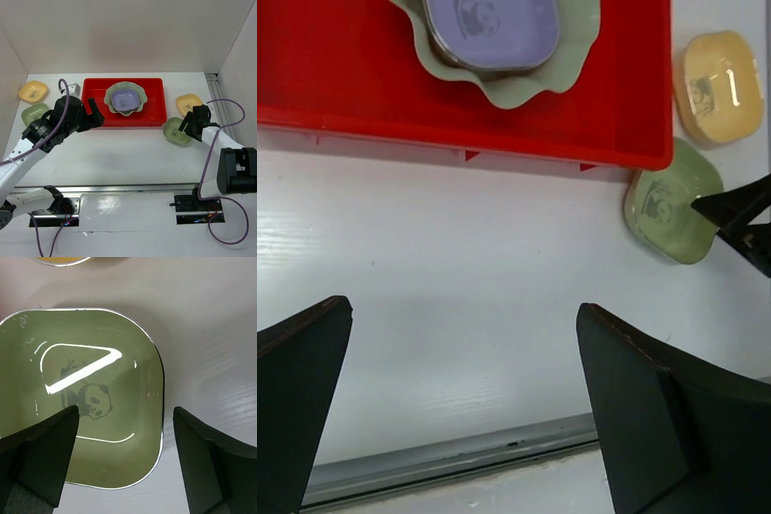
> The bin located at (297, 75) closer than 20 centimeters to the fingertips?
No.
